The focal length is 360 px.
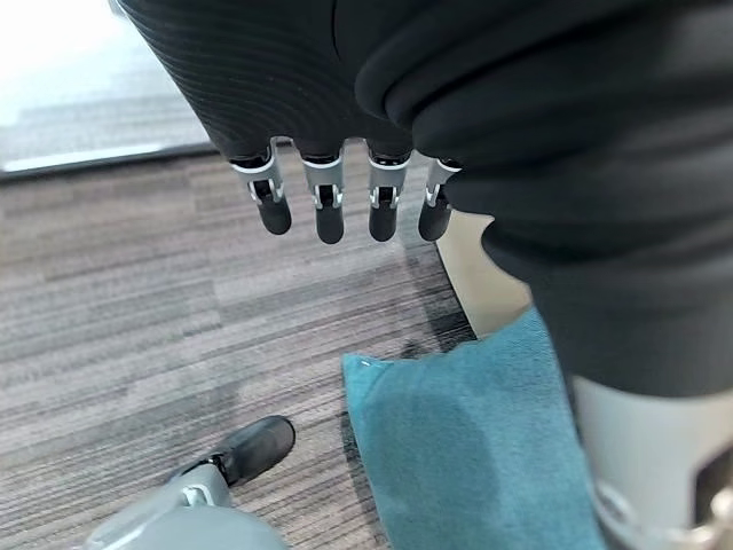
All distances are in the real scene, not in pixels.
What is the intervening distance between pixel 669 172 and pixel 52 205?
0.77 meters

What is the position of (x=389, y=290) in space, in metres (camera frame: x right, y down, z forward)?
(0.028, -0.009, 0.651)

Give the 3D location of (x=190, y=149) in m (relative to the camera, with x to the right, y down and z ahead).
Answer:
(-0.325, -0.258, 0.636)

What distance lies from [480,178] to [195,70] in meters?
0.06

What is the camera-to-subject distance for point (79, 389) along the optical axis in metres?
0.51

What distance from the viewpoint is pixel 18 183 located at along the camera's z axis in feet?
1.84

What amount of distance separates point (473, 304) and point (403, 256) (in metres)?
0.17

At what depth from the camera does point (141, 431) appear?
0.51 meters

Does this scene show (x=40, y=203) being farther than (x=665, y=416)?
Yes

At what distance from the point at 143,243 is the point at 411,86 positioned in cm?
64.8

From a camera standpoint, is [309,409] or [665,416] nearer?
[665,416]

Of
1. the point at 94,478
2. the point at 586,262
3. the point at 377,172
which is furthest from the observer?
the point at 94,478

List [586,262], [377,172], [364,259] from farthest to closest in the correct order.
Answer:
[364,259] > [377,172] > [586,262]

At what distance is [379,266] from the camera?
662mm

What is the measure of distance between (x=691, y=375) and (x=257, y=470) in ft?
1.77

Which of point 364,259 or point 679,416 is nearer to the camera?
point 679,416

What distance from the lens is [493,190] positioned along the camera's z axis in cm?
6.3

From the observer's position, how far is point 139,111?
621 millimetres

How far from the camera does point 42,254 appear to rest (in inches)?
21.49

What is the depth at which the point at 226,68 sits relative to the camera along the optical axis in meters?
0.07

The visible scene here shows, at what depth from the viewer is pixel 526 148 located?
55 mm

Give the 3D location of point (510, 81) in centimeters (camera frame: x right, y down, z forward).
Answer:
(1.9, -2.9, 4.9)

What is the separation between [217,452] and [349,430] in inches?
7.57
